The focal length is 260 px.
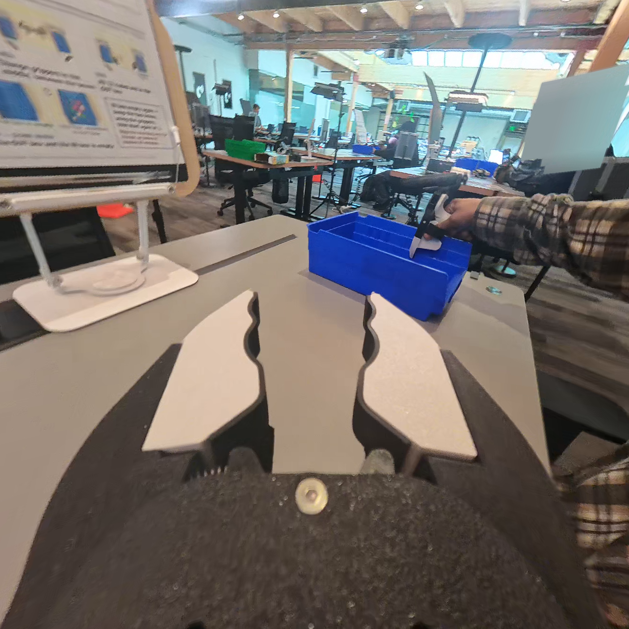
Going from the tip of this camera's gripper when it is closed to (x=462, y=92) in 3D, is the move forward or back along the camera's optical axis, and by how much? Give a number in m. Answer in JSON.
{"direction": "forward", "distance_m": 1.914}

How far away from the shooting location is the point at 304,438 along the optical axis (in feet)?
0.89

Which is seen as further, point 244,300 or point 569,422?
point 569,422

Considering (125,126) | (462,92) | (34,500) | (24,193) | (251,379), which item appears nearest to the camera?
(251,379)

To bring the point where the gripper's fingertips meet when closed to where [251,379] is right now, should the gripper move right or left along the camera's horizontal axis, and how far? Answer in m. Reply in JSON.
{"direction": "left", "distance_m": 0.018}

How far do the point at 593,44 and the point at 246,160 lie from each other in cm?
627.4

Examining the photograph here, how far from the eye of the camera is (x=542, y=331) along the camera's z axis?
74.72 inches

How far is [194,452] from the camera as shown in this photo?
0.198ft

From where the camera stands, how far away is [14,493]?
0.20m

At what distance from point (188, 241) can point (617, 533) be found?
2.634 ft

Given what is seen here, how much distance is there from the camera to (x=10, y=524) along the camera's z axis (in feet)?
0.62

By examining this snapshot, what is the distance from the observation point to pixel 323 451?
0.857ft

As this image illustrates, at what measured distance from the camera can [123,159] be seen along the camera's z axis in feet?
1.18

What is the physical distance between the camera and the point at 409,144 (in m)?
3.53

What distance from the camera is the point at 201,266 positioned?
545mm

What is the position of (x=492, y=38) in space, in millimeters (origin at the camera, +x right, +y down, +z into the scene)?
(1679, -2607, 2493)

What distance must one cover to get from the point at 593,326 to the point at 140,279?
9.654 ft

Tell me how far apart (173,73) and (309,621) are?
57.5cm

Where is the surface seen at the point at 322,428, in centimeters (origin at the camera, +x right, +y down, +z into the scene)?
(0.9, 12.2, 28.2)

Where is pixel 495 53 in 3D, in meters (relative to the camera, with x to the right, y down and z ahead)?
(3.419, -4.920, 4.976)

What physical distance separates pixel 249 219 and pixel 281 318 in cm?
302.2

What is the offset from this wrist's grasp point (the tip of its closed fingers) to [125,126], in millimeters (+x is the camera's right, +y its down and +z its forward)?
(-253, -243, 211)

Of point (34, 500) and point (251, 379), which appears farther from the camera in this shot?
point (34, 500)

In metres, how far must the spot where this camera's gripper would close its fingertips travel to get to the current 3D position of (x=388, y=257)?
0.34

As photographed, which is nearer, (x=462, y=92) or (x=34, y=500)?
(x=34, y=500)

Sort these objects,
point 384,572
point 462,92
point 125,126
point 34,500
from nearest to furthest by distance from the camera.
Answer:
1. point 384,572
2. point 34,500
3. point 125,126
4. point 462,92

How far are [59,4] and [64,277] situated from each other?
350mm
